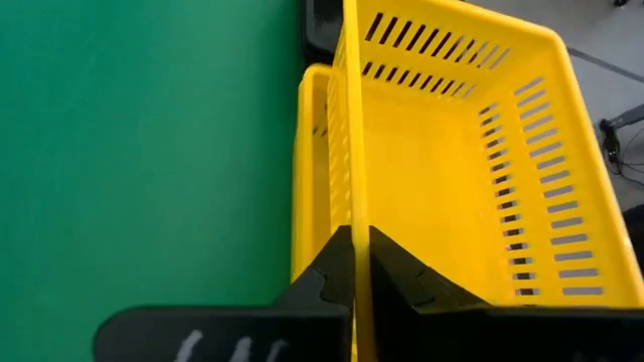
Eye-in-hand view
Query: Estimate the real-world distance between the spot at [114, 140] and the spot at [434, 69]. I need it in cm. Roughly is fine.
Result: 19 centimetres.
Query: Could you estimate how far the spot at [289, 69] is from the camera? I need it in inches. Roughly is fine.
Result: 10 inches.
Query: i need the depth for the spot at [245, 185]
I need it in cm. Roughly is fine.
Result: 21 centimetres.
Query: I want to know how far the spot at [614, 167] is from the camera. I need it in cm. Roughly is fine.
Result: 198 centimetres.
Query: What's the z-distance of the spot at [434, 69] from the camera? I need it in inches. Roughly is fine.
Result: 7 inches.
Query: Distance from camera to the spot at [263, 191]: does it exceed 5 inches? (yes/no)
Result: Yes.
